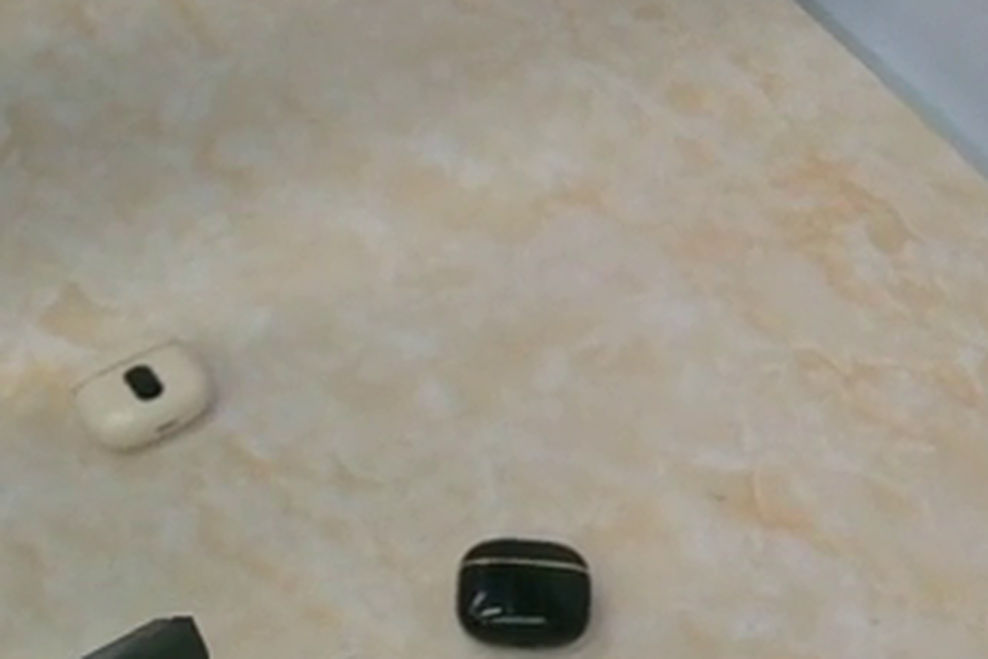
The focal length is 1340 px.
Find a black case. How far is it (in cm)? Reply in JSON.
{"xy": [524, 592], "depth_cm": 52.2}
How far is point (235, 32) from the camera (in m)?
0.712
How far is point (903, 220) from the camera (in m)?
0.711
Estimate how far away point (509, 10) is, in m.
0.760
